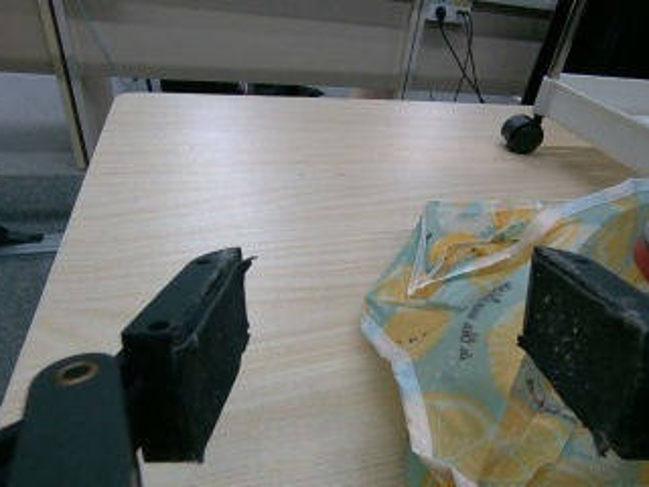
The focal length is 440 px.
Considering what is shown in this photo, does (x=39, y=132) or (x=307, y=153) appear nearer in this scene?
(x=307, y=153)

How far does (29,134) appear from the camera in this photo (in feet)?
6.03

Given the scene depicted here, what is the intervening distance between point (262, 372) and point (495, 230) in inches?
6.80

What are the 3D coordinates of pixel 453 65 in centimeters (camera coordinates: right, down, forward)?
(51.3, -70.4, 171.2)

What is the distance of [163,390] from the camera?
0.214ft

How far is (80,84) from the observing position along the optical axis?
1507 mm

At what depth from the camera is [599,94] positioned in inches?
17.74

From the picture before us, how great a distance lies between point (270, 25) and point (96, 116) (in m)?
0.71

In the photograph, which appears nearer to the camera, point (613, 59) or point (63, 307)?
point (63, 307)

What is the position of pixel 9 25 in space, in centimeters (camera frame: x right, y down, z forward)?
(-94.9, -66.0, 138.8)

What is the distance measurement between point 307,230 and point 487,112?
395mm

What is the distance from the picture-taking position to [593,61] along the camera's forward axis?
4.587 ft

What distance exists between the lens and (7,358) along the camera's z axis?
0.98 metres

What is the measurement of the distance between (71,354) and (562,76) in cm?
47.8

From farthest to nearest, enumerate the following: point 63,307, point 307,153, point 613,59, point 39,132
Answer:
point 39,132 → point 613,59 → point 307,153 → point 63,307

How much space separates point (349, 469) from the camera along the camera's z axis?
0.17 metres

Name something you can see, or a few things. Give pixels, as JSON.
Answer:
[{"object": "bag", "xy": [489, 335]}]

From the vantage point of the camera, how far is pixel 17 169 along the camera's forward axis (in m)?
1.61
